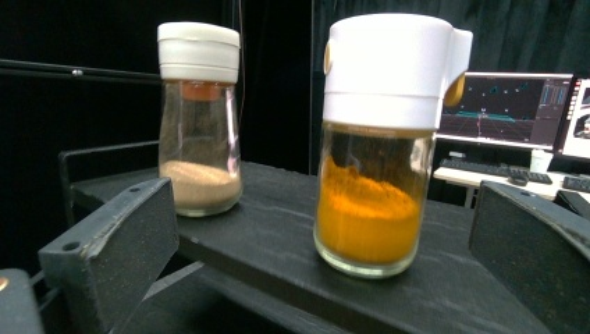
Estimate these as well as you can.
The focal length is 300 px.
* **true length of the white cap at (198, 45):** 5 centimetres.
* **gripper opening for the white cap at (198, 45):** 3 centimetres.
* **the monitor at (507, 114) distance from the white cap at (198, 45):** 192 centimetres.
